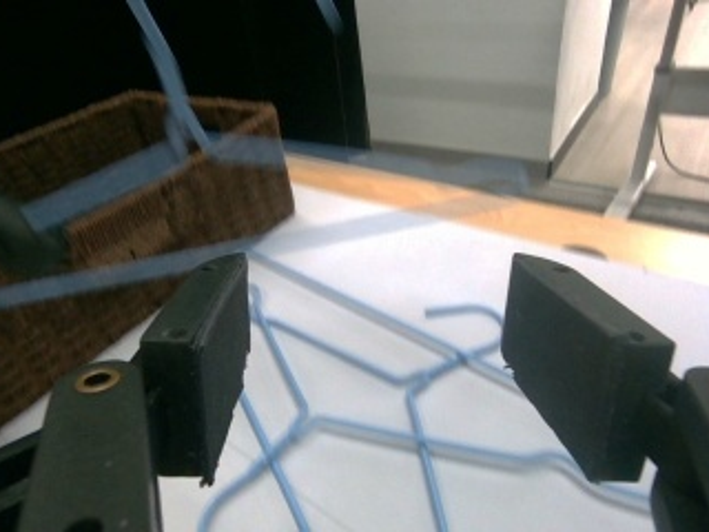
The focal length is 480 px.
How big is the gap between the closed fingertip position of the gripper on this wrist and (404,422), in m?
0.219

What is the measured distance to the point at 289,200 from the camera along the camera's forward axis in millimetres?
520

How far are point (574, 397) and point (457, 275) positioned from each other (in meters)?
0.337

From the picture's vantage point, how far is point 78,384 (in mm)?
64

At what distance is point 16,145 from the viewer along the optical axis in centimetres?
49.9

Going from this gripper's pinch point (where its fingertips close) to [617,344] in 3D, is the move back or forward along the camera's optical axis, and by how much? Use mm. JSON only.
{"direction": "back", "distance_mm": 40}

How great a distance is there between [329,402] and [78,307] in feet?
0.685

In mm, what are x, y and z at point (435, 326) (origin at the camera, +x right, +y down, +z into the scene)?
(61, 47, 372)

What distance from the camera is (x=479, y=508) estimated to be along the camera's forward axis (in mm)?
260

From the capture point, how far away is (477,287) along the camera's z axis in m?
0.401

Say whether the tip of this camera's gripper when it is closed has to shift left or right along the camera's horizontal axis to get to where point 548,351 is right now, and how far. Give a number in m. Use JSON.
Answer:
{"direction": "right", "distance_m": 0.032}

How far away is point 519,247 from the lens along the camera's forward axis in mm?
436

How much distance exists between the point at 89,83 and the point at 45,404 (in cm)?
91.0

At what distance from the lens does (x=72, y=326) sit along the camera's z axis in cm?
36.4

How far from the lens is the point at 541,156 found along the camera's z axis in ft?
5.665

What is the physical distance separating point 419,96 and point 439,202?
1391 mm

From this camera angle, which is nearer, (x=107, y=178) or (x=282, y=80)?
(x=107, y=178)

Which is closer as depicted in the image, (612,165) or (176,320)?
(176,320)

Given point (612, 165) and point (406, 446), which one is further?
point (612, 165)

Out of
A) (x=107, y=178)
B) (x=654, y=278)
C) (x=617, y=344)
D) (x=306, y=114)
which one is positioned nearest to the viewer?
(x=617, y=344)

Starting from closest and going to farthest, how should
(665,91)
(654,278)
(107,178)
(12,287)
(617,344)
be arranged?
1. (617,344)
2. (12,287)
3. (654,278)
4. (107,178)
5. (665,91)

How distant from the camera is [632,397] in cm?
7.3

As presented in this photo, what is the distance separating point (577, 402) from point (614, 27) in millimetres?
2519

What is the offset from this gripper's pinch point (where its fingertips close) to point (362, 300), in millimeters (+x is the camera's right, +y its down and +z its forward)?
(2, 23, 295)

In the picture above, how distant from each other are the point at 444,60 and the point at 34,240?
1.713 meters

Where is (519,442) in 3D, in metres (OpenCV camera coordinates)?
(0.097, 0.104, 0.289)

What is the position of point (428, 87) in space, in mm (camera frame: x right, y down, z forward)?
(270, -655, 1778)
